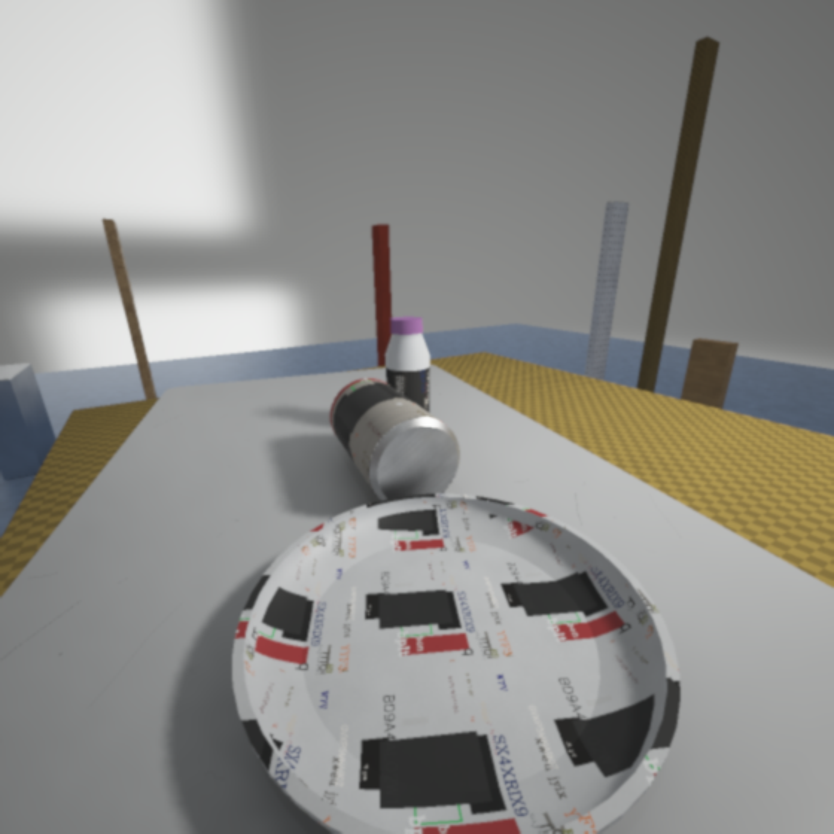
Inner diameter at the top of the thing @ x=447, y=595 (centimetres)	17
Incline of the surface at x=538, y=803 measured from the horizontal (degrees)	26
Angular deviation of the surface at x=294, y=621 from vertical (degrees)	67
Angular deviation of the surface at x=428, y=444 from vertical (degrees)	0
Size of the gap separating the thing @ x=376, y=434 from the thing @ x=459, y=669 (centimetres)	1
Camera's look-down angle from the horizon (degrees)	20
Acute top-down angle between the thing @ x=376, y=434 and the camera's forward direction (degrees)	23
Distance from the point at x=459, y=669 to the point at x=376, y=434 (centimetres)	14
